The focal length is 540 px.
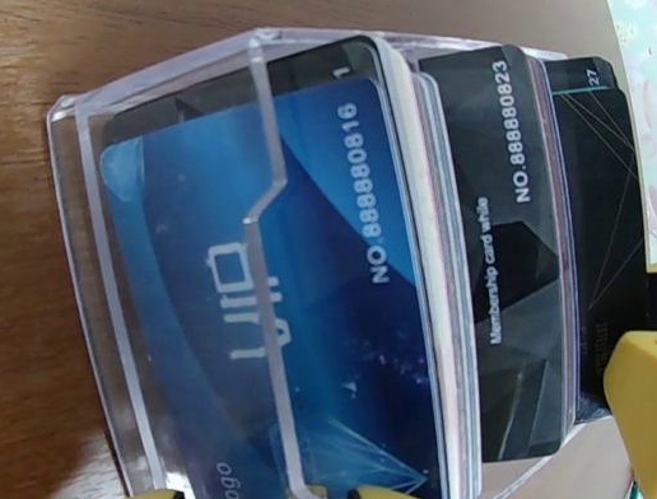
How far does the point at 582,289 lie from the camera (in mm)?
114

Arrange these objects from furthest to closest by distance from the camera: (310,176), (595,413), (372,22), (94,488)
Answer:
1. (372,22)
2. (595,413)
3. (94,488)
4. (310,176)

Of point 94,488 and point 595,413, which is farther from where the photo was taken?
point 595,413

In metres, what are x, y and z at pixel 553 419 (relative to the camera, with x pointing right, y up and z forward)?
(0.047, -0.035, 0.099)

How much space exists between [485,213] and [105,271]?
70 millimetres

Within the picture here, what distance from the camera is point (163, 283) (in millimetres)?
83

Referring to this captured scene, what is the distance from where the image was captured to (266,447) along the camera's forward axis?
0.266 feet

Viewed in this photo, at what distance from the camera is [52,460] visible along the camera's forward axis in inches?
3.48

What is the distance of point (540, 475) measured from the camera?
26.4 centimetres

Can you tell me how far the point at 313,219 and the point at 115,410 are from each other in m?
0.06

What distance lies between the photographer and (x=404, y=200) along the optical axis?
2.75 inches

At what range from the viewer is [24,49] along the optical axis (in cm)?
8.6

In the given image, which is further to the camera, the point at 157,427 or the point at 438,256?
the point at 157,427

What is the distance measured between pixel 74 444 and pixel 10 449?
0.54 inches

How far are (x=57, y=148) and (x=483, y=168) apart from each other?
7.7cm

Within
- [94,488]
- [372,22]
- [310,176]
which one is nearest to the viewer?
[310,176]

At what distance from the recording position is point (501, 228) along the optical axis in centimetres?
8.8

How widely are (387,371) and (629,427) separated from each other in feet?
0.24

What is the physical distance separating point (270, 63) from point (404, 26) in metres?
0.12

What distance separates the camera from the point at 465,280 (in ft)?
0.27

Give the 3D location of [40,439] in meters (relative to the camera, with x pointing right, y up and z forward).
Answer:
(-0.054, -0.037, 0.087)

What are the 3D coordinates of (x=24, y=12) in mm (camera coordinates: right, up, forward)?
(-59, 47, 85)

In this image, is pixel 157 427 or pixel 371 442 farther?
pixel 157 427
